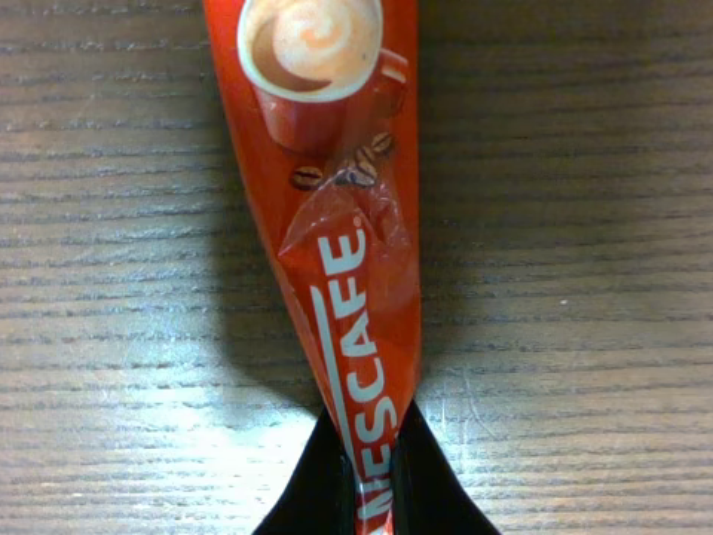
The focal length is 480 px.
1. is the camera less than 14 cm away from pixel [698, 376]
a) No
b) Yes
b)
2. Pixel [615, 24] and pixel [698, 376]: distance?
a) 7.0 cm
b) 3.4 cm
a)
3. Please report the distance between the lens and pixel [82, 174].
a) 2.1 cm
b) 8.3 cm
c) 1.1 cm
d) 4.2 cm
b)
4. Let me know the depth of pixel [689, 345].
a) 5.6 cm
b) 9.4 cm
b)
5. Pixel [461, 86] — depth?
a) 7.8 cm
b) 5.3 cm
a)
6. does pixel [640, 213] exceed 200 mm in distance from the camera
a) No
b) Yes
a)
